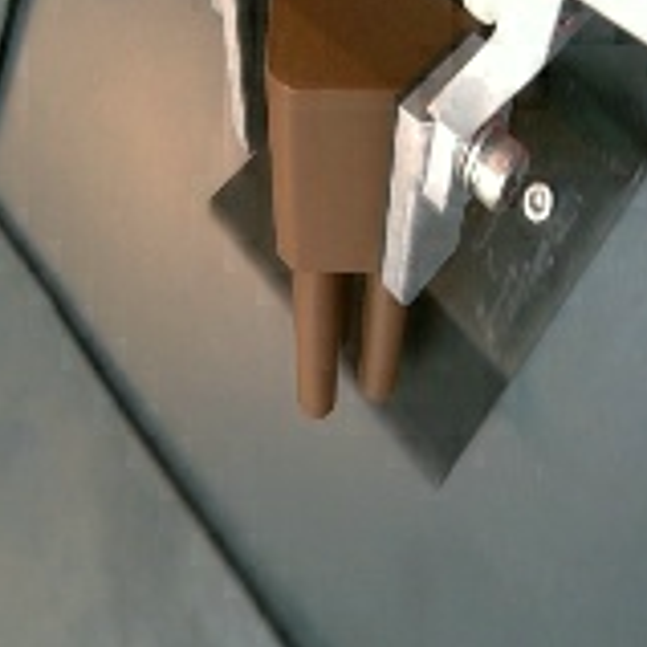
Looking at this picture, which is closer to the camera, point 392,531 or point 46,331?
point 392,531

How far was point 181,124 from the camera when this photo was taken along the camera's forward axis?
0.297m

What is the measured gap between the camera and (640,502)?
0.734 feet

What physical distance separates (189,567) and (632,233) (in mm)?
225

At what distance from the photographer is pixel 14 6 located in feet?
1.114

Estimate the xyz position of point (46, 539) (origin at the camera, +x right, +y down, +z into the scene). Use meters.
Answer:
(-0.138, 0.081, 0.314)

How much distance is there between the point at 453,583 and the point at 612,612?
60mm

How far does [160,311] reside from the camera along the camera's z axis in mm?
321

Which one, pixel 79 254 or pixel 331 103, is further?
pixel 79 254

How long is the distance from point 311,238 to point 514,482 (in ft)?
0.479

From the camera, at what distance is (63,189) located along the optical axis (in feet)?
1.125

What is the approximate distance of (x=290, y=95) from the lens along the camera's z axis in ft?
0.363

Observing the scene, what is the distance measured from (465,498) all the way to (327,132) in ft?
0.559

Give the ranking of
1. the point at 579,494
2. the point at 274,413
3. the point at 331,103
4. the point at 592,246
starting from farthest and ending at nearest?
the point at 274,413
the point at 579,494
the point at 592,246
the point at 331,103

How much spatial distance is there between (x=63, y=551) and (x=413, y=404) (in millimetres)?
193

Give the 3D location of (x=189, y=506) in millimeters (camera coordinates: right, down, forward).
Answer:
(-68, 69, 320)

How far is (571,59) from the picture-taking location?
212 millimetres

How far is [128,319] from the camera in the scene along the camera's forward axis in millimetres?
333

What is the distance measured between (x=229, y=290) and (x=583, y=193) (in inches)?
6.21

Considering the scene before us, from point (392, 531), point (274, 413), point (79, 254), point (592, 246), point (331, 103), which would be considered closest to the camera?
point (331, 103)

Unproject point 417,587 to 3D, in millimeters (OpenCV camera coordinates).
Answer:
(40, 85, 273)

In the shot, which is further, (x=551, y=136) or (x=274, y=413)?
(x=274, y=413)

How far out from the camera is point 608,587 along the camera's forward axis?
9.20 inches
